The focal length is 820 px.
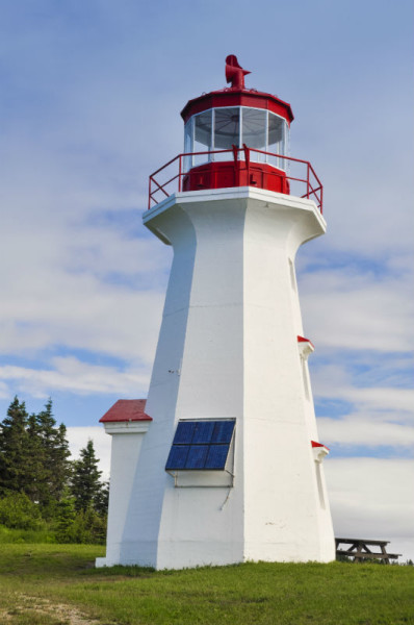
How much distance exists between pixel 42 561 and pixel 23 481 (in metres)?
24.6

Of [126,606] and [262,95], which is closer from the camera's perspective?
[126,606]

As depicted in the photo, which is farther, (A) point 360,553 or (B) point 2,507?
(B) point 2,507

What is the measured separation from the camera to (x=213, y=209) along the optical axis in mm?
22922

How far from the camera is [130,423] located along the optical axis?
22.9 m

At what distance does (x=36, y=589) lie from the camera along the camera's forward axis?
17.4 meters

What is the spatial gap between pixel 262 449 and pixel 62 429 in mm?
35377

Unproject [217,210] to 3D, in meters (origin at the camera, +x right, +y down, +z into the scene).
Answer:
(0.30, -2.82, 22.95)

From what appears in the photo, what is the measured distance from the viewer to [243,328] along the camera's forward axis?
22.3 metres

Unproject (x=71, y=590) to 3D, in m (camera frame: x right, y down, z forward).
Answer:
(-2.78, 5.68, 16.89)

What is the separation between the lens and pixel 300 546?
20844 millimetres

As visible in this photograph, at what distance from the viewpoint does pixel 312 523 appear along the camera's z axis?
21.2m

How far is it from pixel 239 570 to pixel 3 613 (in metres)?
6.48

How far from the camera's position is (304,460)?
21.7 m

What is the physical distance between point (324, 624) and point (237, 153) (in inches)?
560

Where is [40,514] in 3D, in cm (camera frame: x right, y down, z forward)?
(-761, 917, 3756)

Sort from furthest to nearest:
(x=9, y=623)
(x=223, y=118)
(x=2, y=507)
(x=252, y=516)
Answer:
(x=2, y=507)
(x=223, y=118)
(x=252, y=516)
(x=9, y=623)

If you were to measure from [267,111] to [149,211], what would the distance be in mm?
4500

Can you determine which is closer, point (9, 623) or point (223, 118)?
point (9, 623)

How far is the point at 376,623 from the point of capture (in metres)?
12.9

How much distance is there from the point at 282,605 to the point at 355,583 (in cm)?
289

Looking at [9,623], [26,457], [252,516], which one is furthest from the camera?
[26,457]

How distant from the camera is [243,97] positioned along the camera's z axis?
23.7 metres
